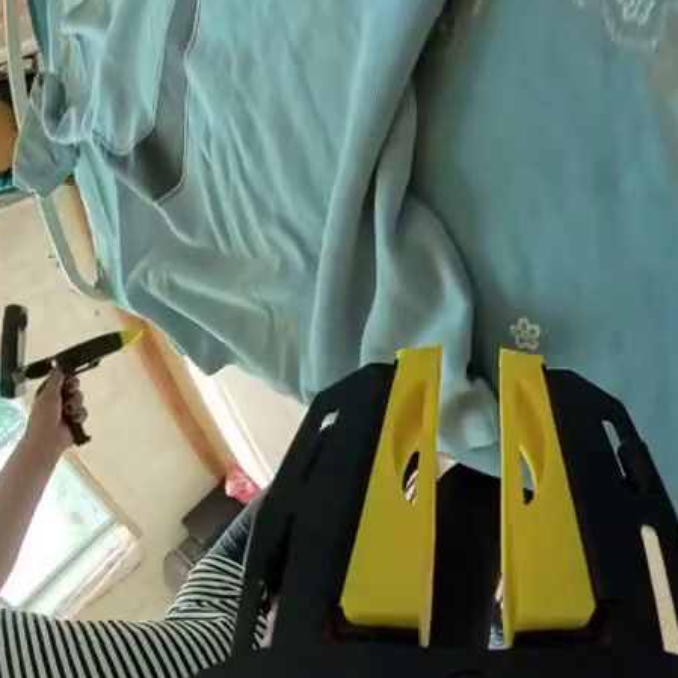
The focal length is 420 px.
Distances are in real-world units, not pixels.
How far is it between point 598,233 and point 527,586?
0.582 feet

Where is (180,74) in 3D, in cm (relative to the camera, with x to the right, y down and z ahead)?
(-14.6, -21.6, 31.6)

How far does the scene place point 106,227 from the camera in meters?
0.636

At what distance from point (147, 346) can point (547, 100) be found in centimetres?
341.3

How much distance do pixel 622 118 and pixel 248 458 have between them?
9.794 feet

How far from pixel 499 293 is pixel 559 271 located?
40 millimetres

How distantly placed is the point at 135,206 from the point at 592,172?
1.690ft

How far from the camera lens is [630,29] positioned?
4.89 inches

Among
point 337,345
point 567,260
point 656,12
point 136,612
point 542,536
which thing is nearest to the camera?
point 542,536

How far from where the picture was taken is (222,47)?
0.868 feet

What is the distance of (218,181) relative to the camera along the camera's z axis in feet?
1.111

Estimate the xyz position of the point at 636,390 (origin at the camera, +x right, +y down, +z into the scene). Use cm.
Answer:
(16.2, 2.8, 19.1)

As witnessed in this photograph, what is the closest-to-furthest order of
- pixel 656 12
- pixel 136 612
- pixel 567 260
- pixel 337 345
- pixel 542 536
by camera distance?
pixel 542 536
pixel 656 12
pixel 567 260
pixel 337 345
pixel 136 612

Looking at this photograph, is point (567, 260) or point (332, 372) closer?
point (567, 260)

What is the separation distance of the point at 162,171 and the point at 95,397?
3.094 meters

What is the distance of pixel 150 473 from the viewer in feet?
11.148

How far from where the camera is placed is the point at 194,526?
3576 millimetres

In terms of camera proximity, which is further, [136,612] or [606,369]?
[136,612]

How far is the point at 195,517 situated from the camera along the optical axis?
3.641 metres

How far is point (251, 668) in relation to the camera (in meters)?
0.049

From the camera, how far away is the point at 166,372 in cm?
333.7

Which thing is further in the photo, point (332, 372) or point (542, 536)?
point (332, 372)

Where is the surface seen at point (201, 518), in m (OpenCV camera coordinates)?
(-1.315, 1.557, 3.617)
